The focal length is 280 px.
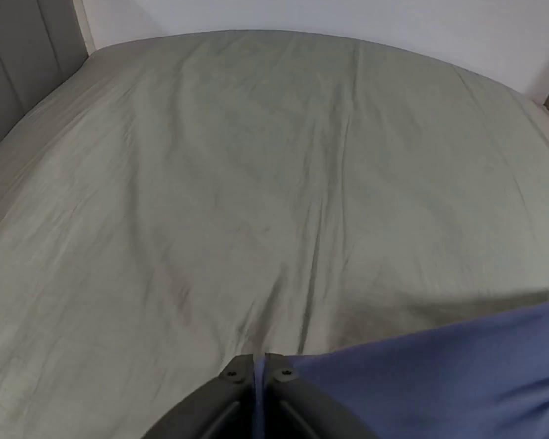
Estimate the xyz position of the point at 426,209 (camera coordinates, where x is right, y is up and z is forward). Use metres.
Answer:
(0.157, 0.013, 0.263)

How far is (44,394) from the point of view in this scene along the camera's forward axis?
0.134 metres

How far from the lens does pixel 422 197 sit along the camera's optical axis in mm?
274

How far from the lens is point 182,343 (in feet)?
0.573

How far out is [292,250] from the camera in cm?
22.6

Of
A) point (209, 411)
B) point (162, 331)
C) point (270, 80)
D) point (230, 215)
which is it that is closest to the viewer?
point (209, 411)

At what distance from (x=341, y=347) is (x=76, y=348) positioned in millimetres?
198

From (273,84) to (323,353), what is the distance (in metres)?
0.381

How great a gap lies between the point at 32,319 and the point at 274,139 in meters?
0.306

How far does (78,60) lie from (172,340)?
77.4 cm

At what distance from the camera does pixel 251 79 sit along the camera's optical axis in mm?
417

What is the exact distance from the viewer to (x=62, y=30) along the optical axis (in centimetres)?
45.9

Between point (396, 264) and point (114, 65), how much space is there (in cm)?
65.5

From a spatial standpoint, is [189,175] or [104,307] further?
[189,175]

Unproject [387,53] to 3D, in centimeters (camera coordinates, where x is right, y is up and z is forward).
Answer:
(27.5, 40.2, 57.2)

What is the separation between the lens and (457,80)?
0.533m

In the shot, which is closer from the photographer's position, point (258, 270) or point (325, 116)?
point (258, 270)

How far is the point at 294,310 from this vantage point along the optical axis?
19.4 centimetres

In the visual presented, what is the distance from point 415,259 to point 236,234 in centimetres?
15.8

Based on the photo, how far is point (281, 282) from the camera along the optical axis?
0.208 metres

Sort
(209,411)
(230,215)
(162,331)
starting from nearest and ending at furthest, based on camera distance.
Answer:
(209,411), (162,331), (230,215)

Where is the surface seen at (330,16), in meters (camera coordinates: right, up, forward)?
(0.152, 0.531, 0.606)
